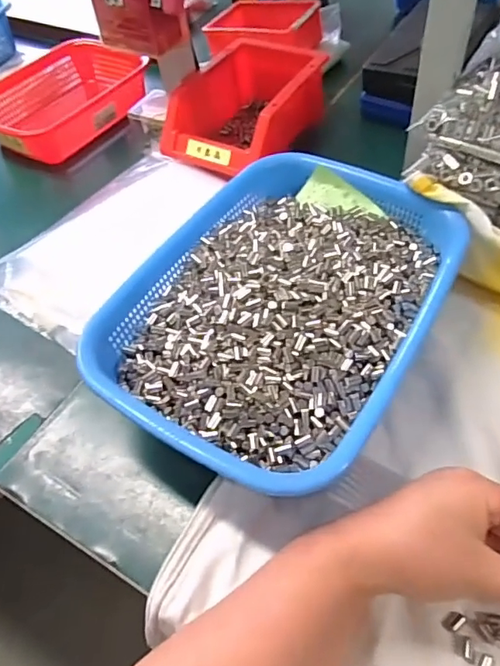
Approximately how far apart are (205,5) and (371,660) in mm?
932

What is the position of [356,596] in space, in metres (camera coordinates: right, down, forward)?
(0.055, 0.136, 0.269)

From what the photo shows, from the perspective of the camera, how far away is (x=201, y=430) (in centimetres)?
33.7

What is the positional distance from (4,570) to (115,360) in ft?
3.22

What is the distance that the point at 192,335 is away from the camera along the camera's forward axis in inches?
14.70

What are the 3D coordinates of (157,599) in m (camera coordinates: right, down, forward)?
(-0.056, 0.162, 0.324)

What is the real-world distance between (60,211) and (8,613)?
91.0 cm

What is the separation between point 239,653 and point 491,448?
0.696 ft

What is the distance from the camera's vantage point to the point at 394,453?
1.183ft

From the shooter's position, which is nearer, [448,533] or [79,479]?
[448,533]

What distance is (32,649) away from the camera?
3.696 feet

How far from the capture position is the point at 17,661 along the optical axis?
1.11 m

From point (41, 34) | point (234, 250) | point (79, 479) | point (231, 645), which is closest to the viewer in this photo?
point (231, 645)

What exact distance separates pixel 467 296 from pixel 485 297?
16 millimetres

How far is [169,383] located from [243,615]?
14.9 cm

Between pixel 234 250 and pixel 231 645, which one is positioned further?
pixel 234 250

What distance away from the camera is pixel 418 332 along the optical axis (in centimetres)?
33.7

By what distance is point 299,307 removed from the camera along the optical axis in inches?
14.31

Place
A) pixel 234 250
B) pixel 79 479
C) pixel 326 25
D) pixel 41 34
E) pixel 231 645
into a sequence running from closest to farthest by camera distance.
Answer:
1. pixel 231 645
2. pixel 79 479
3. pixel 234 250
4. pixel 326 25
5. pixel 41 34

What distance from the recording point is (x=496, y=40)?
0.43m

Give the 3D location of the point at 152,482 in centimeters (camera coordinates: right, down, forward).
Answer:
(-7.1, 10.9, 38.4)

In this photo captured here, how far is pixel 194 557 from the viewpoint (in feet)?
1.08

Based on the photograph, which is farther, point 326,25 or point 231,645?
point 326,25
